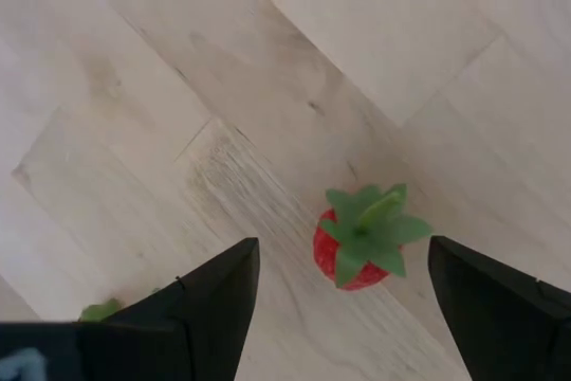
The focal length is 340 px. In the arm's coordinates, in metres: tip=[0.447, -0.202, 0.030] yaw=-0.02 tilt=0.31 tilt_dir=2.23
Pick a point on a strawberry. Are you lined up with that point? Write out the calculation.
Strawberry: at (354, 252)
Where the gripper would land: (345, 245)
Error right in the image ≈ 0.003 m
Error up in the image ≈ -0.003 m
Image right, in the arm's axes = (cos(yaw), sin(yaw)) = (cos(-0.02), sin(-0.02)) = (1.000, -0.020)
Image up, in the arm's axes = (-sin(yaw), cos(yaw)) = (0.020, 1.000)
Move = error right * image right + error up * image up = 0.003 * (1.000, -0.020) + (-0.003) * (0.020, 1.000) = (0.003, -0.003) m
Target = tip + move = (0.447, -0.202) + (0.003, -0.003) = (0.450, -0.205) m
Distance to move = sqrt(0.003^2 + (-0.003)^2) = 0.004 m
Lined up (within 0.02 m)? 0.004 < 0.02, so yes
